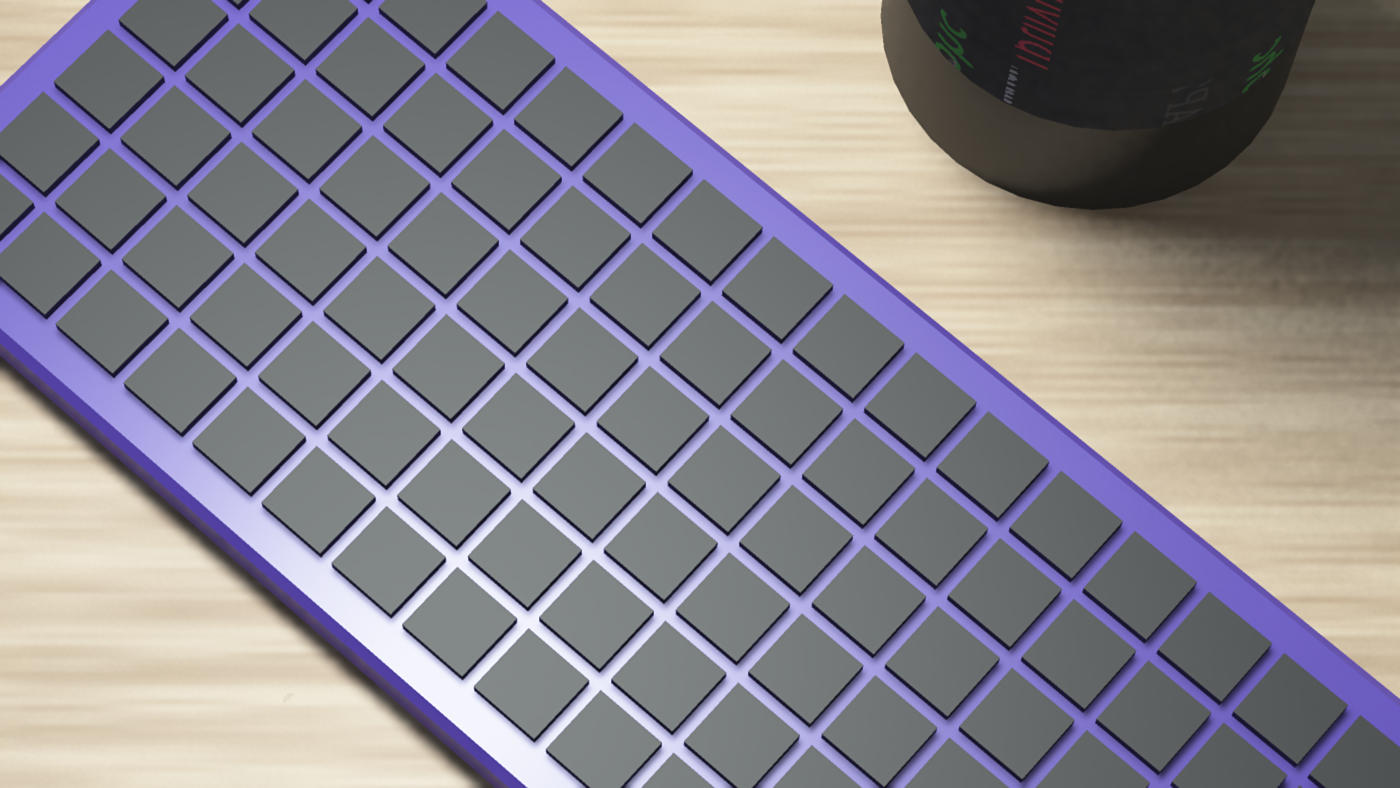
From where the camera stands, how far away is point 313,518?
2.705ft

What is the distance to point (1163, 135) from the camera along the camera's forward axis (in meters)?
0.838

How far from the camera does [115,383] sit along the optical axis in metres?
0.837

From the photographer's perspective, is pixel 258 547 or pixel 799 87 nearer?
pixel 258 547

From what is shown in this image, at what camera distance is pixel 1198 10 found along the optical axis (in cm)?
78.4

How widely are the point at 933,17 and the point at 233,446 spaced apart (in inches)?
6.43

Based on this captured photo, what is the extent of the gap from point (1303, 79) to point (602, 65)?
14.9cm

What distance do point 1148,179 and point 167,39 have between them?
0.671ft

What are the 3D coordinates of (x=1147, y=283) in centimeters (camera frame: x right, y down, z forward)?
(9.3, -2.3, 86.4)

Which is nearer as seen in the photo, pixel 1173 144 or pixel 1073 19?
pixel 1073 19

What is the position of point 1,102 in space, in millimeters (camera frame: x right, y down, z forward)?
(-144, -60, 859)

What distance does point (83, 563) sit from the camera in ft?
2.750

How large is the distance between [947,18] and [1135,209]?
73mm

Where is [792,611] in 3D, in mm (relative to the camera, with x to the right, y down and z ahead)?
(18, 43, 823)

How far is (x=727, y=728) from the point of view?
811mm

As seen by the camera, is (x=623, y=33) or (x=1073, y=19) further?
(x=623, y=33)

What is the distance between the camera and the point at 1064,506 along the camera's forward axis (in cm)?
82.8

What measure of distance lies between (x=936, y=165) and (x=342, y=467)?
0.466 ft

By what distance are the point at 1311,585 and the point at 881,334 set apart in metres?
0.101

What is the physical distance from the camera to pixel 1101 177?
2.802ft

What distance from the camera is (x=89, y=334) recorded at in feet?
2.748
